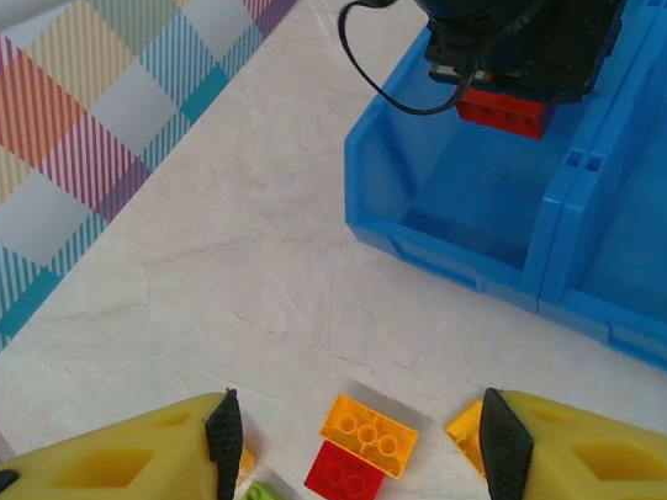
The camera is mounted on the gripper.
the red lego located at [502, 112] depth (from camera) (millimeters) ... 315
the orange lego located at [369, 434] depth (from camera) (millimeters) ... 328
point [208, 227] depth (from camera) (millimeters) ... 506
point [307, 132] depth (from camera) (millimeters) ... 520
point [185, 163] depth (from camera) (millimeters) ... 569
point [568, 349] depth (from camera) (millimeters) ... 325
